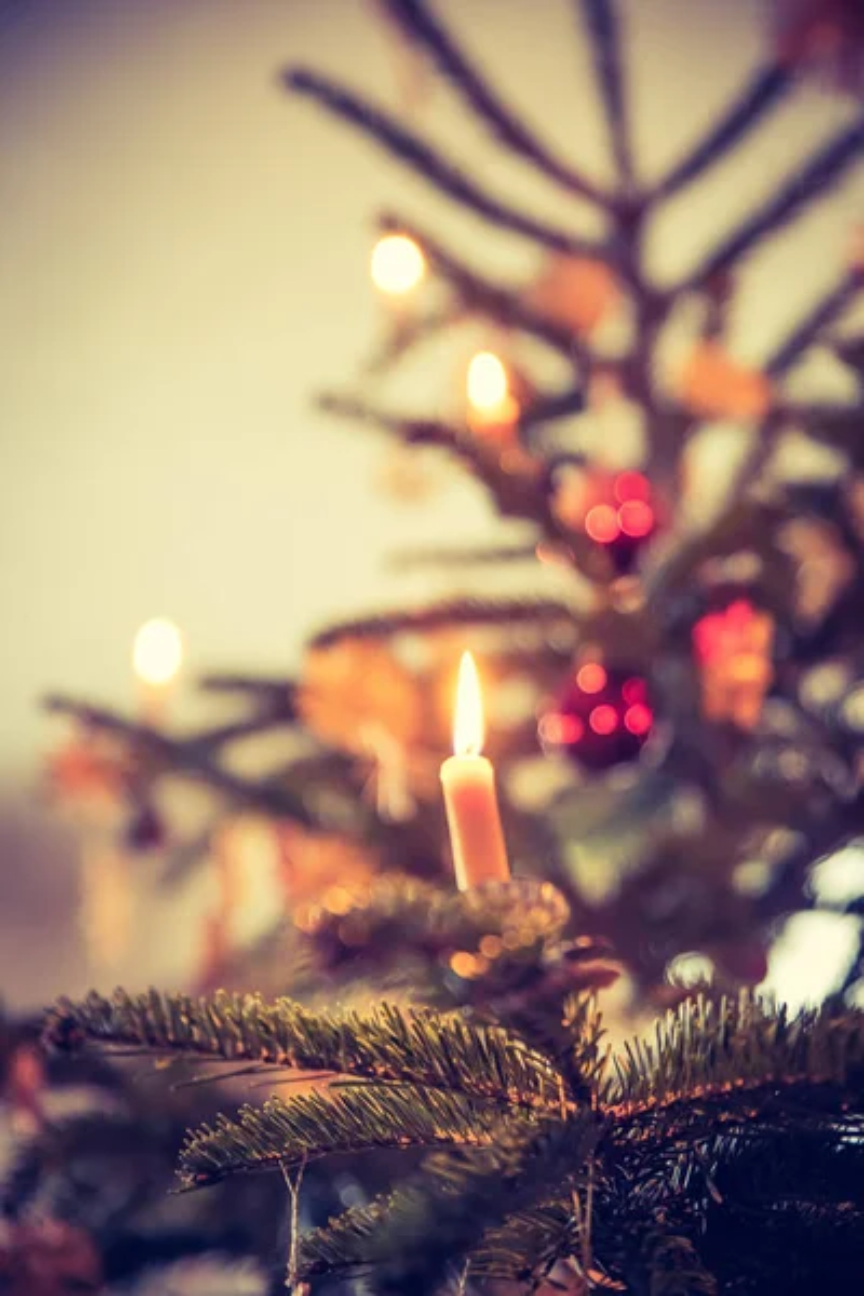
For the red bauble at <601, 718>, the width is 5 centimetres.
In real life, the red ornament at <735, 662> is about 5 centimetres long.
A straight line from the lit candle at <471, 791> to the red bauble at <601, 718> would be 21 centimetres long.
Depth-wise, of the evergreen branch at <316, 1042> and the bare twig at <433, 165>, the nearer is the evergreen branch.
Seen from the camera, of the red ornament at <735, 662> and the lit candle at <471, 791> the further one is the red ornament.
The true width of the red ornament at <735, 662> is 3 centimetres.
